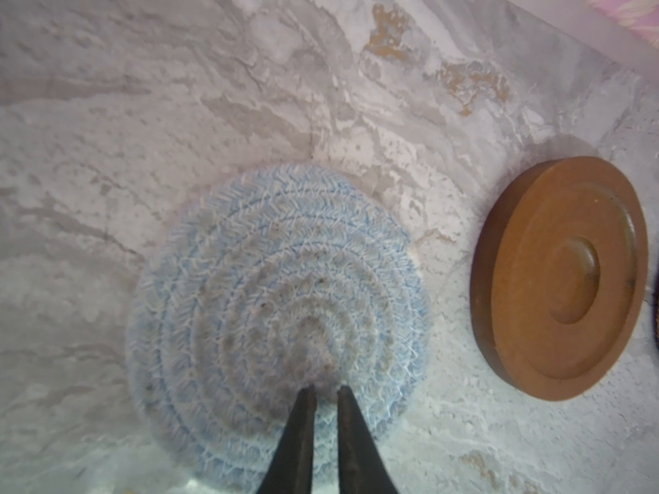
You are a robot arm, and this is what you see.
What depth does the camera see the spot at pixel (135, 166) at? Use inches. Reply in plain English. In this image, the depth of the spot at pixel (135, 166) is roughly 3 in.
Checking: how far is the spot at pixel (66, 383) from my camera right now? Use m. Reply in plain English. The spot at pixel (66, 383) lies at roughly 0.08 m from the camera.
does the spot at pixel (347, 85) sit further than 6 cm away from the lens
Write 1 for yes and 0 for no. 1
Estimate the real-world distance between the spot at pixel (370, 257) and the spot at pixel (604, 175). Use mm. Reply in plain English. Measured in 3D, the distance from the spot at pixel (370, 257) to the spot at pixel (604, 175) is 125 mm.
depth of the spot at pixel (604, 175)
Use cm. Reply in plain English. The distance from the camera to the spot at pixel (604, 175) is 13 cm.
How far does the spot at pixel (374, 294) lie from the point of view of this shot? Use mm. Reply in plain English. Looking through the camera, the spot at pixel (374, 294) is about 104 mm away.
